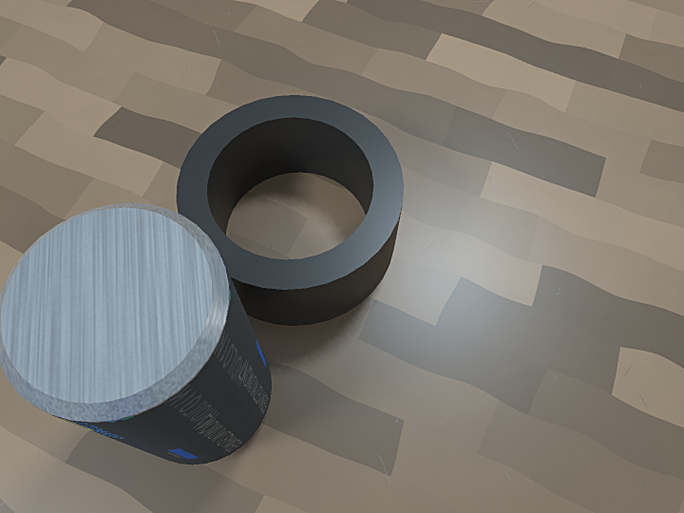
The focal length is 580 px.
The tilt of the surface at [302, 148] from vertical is 0 deg.
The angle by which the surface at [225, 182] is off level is 90 deg.
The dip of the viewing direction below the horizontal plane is 65 deg.
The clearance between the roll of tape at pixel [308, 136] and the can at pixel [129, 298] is 0.9cm.
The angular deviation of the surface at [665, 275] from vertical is 90 deg.
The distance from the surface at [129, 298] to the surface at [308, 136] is 15.6cm.
